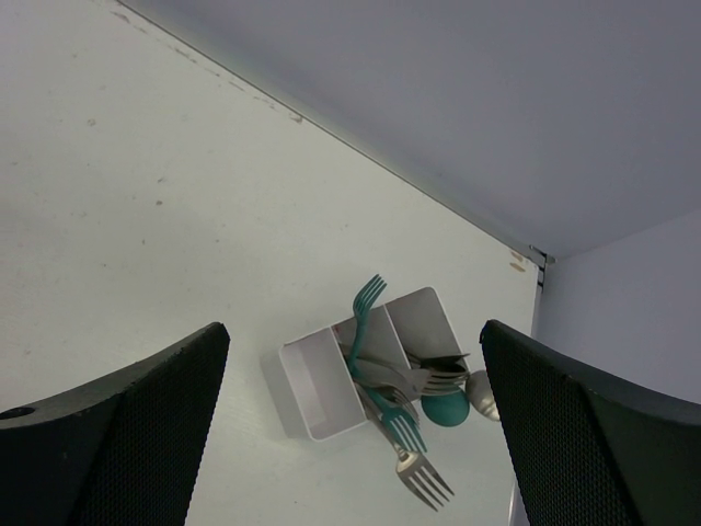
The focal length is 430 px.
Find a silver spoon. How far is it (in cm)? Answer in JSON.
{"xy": [479, 395], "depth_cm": 38.2}
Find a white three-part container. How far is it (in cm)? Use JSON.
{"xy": [318, 389], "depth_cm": 45.7}
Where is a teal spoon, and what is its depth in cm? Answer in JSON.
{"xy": [446, 408], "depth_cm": 37.6}
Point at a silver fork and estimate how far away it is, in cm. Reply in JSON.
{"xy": [422, 477], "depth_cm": 34.0}
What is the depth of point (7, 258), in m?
0.378
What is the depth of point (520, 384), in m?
0.115
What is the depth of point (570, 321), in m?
0.662
